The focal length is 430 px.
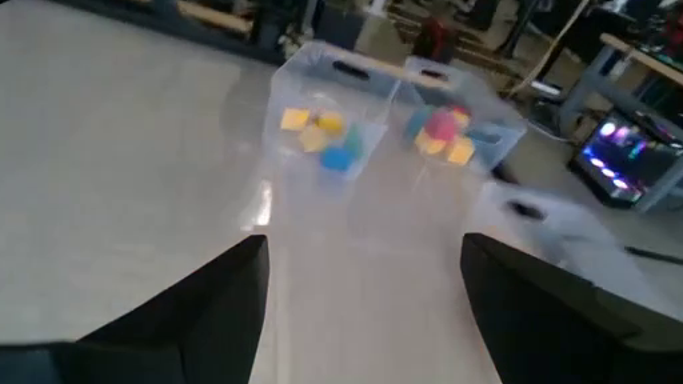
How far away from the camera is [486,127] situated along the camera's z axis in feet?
1.92

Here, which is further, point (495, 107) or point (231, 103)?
point (495, 107)

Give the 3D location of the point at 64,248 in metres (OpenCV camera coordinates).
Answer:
(-0.204, 0.042, 0.308)

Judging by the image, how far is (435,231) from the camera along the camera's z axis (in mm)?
490

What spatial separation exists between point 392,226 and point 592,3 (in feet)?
13.22

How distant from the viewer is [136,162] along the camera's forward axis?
0.41 m

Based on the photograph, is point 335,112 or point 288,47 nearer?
point 335,112

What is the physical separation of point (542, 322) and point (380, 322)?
29.7cm

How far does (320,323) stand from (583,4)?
420.0 centimetres

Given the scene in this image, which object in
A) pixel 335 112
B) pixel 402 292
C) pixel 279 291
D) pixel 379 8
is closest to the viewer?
pixel 279 291

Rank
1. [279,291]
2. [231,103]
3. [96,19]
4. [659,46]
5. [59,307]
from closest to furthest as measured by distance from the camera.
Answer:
[59,307] → [279,291] → [231,103] → [96,19] → [659,46]

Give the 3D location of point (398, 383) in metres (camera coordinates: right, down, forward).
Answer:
(0.041, 0.140, 0.320)

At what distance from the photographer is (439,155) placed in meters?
0.62

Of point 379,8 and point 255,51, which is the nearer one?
point 255,51

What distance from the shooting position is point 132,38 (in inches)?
24.31

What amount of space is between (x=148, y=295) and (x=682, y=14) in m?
4.65

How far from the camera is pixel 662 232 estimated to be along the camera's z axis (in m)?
2.89

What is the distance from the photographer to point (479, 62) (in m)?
3.89

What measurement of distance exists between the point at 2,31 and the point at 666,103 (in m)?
3.86

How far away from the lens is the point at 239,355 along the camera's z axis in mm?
81

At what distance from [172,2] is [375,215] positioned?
49.1cm

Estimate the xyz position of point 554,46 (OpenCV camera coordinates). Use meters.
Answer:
(1.871, -1.289, 3.871)

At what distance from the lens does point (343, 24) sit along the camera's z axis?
2.37m
